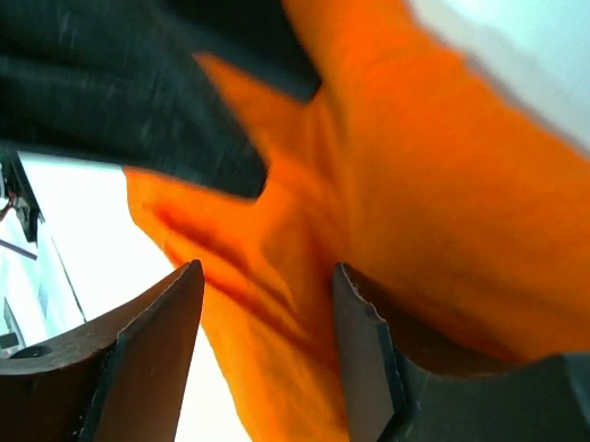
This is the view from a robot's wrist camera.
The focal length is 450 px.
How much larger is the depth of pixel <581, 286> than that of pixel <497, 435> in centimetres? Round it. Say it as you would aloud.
five centimetres
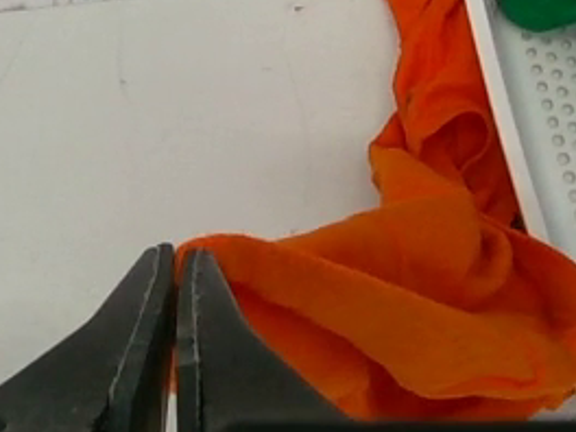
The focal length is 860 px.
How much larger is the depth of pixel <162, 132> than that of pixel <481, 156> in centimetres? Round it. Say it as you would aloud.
nine centimetres
